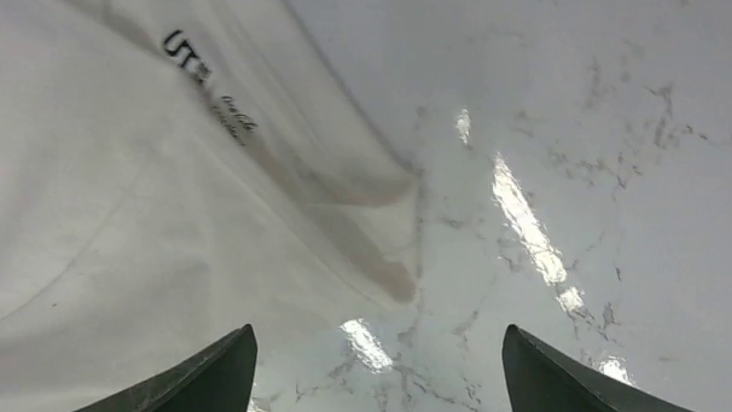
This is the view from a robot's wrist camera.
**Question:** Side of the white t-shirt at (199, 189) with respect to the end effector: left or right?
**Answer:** Pretty sure it's left.

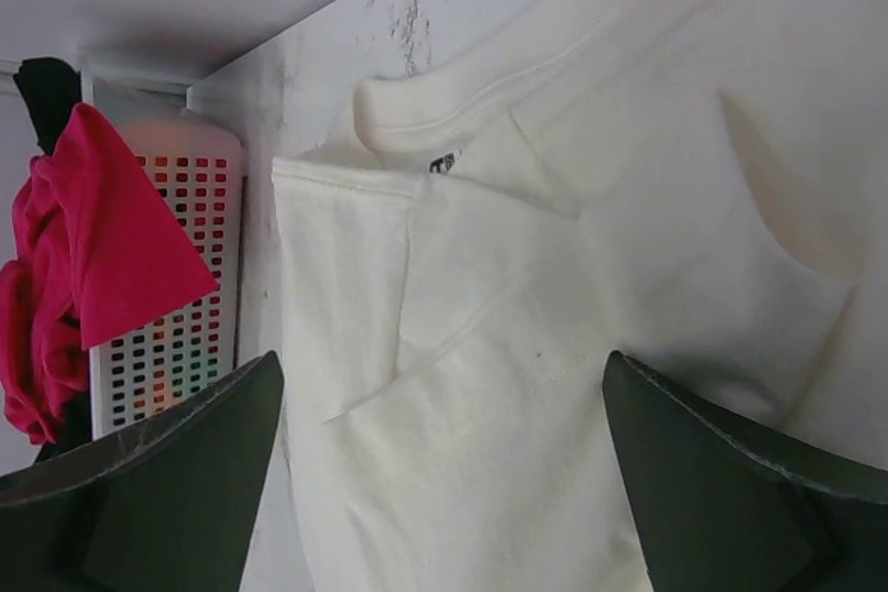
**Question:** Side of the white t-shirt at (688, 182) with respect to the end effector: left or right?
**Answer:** Pretty sure it's right.

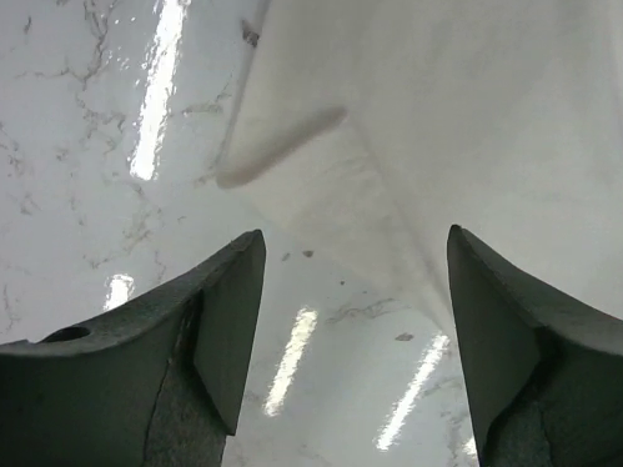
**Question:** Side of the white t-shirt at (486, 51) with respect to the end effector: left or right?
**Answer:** Pretty sure it's right.

